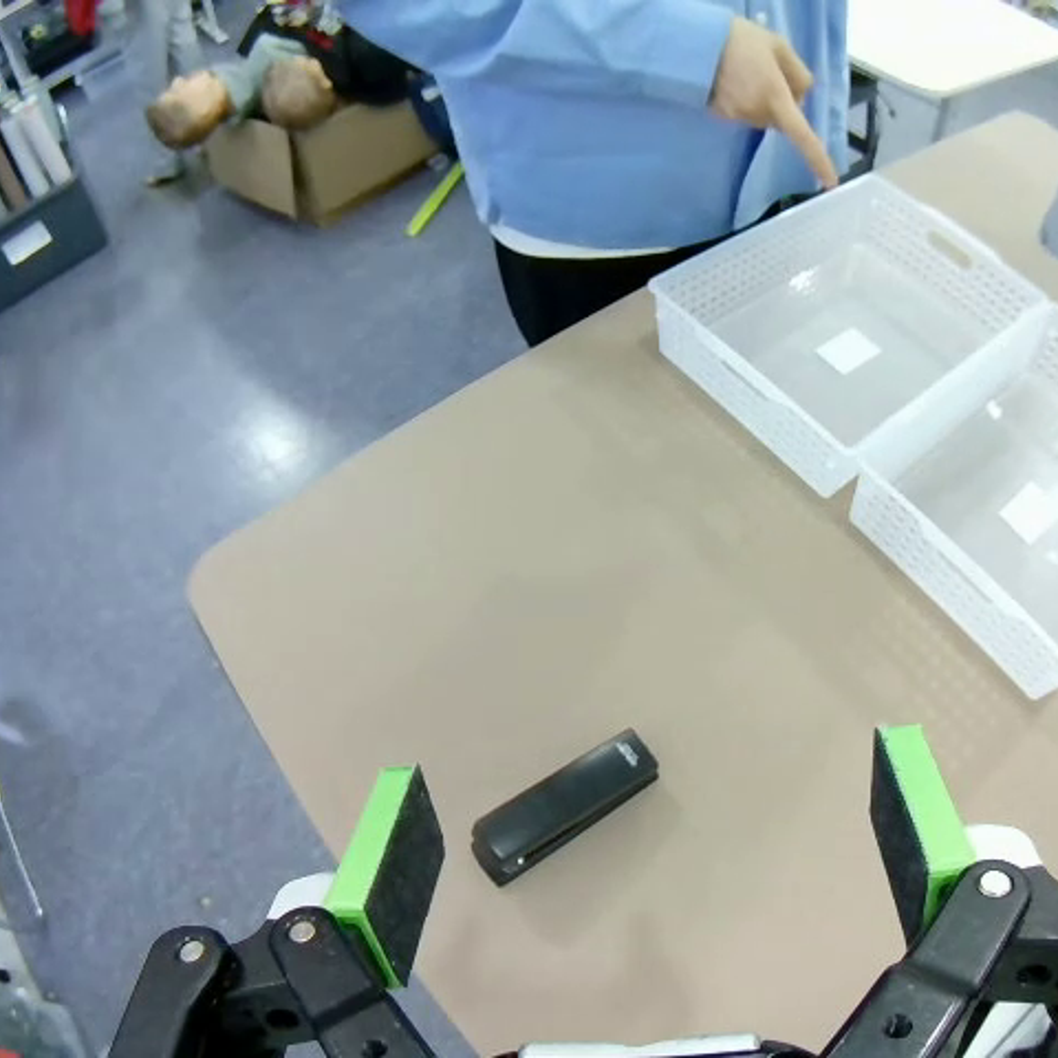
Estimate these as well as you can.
What size is the stapler along its longest edge? I need it in centimetres. Reply in plain English. Answer: Measured along its longest side, the stapler is about 11.5 cm.
Estimate the distance between the camera and the stapler. I need it in centimetres. Reply in plain English. Answer: The range from the camera to the stapler is 43.3 cm.
